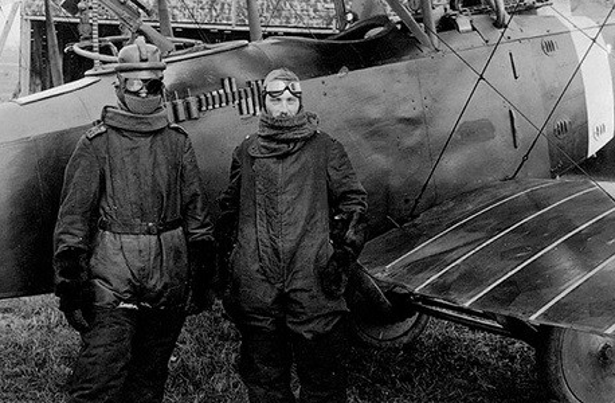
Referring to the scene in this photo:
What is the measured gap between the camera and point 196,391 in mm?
4530

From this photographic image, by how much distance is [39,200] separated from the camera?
12.3ft

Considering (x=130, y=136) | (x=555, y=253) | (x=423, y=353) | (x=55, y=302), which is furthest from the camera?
(x=55, y=302)

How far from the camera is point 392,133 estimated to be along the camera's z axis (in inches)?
187

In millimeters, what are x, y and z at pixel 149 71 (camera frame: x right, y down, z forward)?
(-675, -554, 3374)

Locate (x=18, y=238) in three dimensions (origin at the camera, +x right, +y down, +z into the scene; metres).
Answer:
(-1.36, 0.17, 3.71)

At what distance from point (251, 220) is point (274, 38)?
5.17 feet

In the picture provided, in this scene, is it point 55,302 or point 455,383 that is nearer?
point 455,383

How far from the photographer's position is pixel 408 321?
5.61 metres

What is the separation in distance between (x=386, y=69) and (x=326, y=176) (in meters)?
1.37

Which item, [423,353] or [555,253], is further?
[423,353]

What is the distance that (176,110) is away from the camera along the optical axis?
4.07m

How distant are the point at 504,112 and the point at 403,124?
0.89 meters

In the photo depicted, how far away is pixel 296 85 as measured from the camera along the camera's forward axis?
11.8ft

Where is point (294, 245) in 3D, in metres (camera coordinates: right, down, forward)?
(-0.06, 0.19, 3.51)

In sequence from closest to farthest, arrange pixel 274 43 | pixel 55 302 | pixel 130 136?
pixel 130 136 → pixel 274 43 → pixel 55 302

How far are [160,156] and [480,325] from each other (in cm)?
240

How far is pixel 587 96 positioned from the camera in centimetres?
595

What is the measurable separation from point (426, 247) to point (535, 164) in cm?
154

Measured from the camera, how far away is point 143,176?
10.9 ft

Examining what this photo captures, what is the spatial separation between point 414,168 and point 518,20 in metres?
1.57

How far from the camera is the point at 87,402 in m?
3.16

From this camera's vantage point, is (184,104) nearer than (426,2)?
Yes
